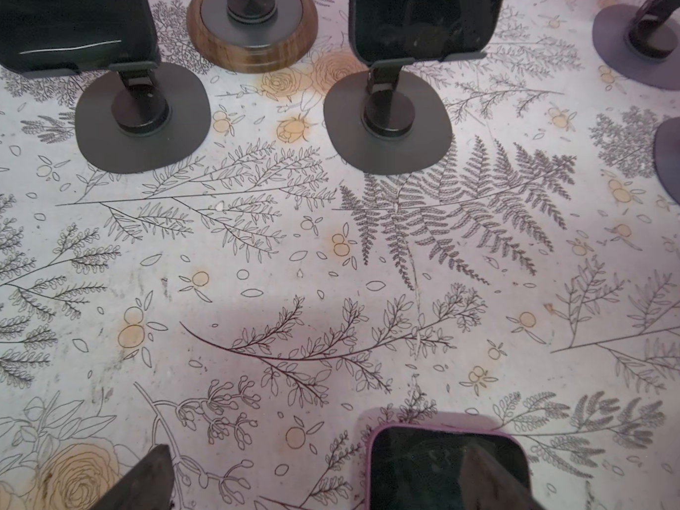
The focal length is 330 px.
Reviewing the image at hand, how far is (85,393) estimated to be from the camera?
14.8 centimetres

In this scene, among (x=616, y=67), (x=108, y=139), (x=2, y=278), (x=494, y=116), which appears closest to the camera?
(x=2, y=278)

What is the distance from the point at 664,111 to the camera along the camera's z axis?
0.840 ft

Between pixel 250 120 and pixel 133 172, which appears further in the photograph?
pixel 250 120

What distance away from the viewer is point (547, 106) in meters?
0.247

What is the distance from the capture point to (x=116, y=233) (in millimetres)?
179

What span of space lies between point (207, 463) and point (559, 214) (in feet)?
0.768

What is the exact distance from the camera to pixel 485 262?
0.196m

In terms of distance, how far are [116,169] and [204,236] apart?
0.070 meters

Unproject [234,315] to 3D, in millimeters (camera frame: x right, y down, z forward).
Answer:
(-56, 30, 169)

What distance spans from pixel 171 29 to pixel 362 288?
8.87 inches

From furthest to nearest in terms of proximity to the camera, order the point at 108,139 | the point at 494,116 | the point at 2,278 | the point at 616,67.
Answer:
the point at 616,67
the point at 494,116
the point at 108,139
the point at 2,278

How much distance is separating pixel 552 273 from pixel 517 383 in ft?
0.213

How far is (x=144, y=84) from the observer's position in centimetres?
21.1

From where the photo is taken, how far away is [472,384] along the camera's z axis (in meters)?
0.168

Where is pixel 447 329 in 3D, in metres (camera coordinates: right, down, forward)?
(0.056, 0.037, 0.178)

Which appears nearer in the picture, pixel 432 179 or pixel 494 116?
pixel 432 179

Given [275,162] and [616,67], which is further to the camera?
[616,67]

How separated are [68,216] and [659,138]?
37.9 centimetres

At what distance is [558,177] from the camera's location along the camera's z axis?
0.224 metres

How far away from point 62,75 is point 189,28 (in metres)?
0.114

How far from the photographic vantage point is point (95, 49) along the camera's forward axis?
0.149 metres

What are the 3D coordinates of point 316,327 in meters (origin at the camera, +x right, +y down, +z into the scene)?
(-0.013, 0.036, 0.171)
